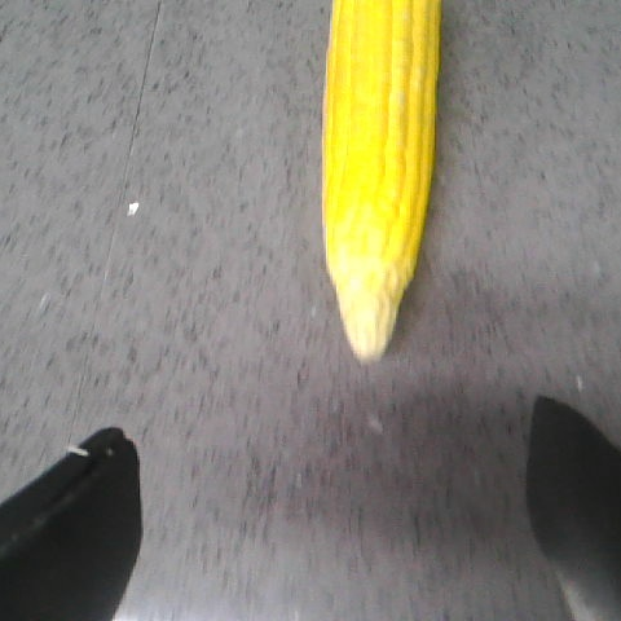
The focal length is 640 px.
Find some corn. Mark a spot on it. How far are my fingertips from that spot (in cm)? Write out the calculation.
Where the fingertips would meet: pixel (342, 470), depth ≈ 11.7 cm
Corn: pixel (383, 51), depth ≈ 26.8 cm
Forward = object depth - fingertip depth = 26.8 - 11.7 = 15.1 cm
Right of the fingertips ≈ 2.1 cm
Down from the fingertips ≈ -13.4 cm
Straight-line distance = √(forward² + right² + down²) = √(15.1² + 2.1² + (-13.4)²) = 20.3 cm
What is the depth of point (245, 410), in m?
0.266
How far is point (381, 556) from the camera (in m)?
0.249
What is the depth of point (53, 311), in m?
0.279
